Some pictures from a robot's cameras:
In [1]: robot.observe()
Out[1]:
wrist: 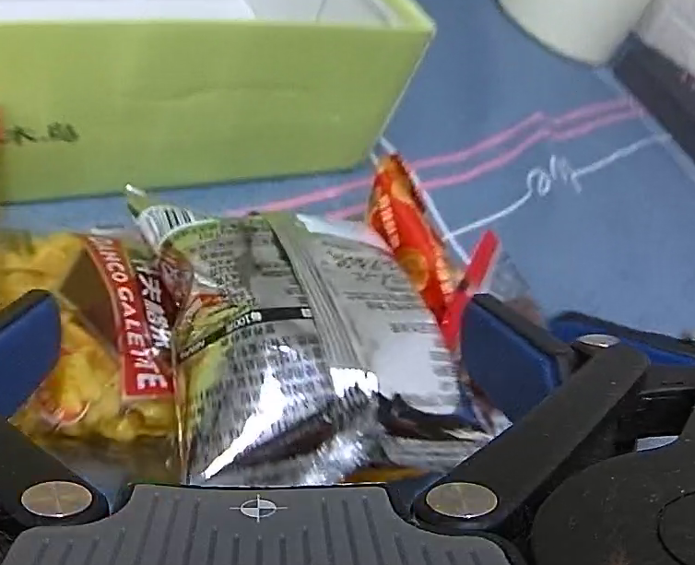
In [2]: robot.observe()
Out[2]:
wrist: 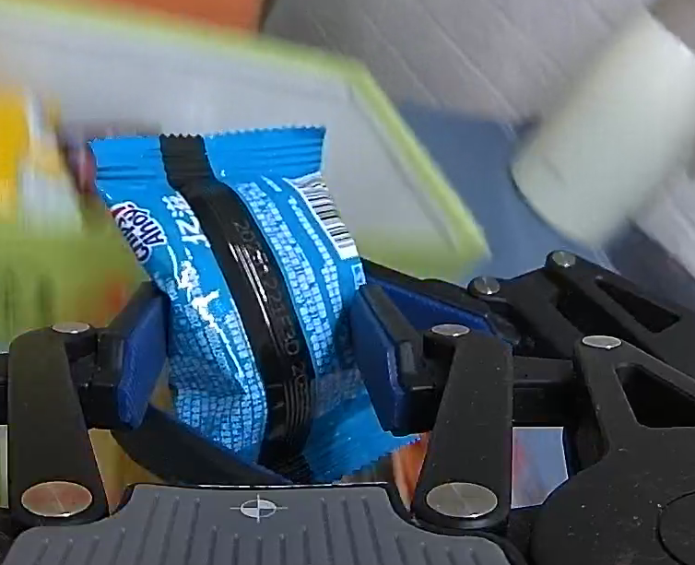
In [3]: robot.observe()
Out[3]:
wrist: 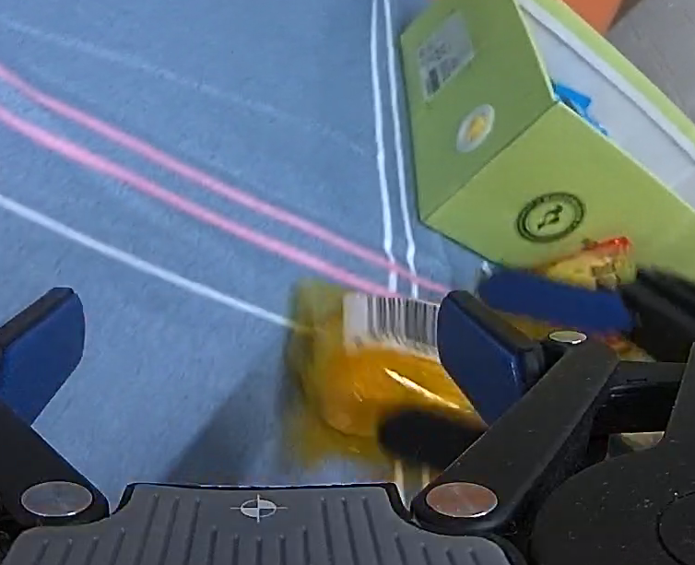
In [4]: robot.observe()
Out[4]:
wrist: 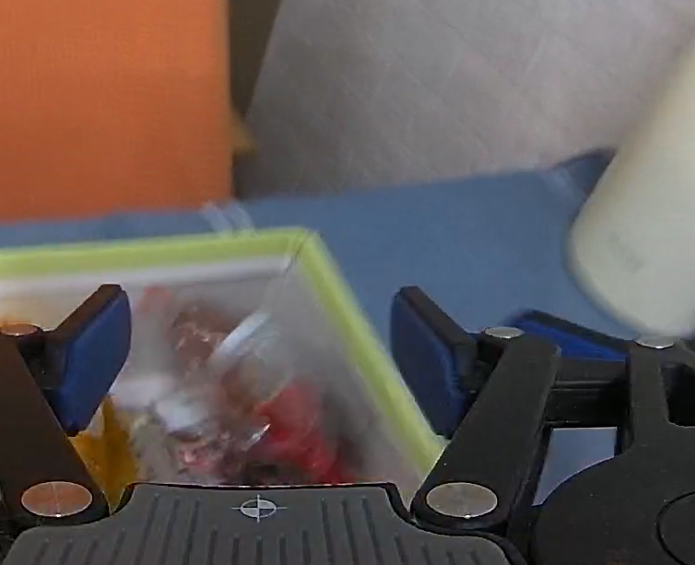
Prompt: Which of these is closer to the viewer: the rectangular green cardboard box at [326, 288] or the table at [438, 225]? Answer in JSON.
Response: {"answer": "rectangular green cardboard box"}

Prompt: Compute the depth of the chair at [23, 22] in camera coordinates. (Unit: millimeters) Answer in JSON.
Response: {"answer_mm": 498}

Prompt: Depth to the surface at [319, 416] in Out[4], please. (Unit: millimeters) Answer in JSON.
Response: {"answer_mm": 275}

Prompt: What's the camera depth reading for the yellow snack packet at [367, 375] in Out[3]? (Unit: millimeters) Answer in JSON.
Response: {"answer_mm": 214}

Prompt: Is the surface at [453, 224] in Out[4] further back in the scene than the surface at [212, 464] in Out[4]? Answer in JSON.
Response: {"answer": true}

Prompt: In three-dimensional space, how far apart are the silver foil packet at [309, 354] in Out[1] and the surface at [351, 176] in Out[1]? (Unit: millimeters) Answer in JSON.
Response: {"answer_mm": 193}

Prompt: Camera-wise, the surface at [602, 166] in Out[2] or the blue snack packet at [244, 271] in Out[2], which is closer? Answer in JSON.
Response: {"answer": "blue snack packet at [244, 271] in Out[2]"}

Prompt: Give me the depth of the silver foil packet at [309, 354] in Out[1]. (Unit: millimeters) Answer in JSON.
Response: {"answer_mm": 180}

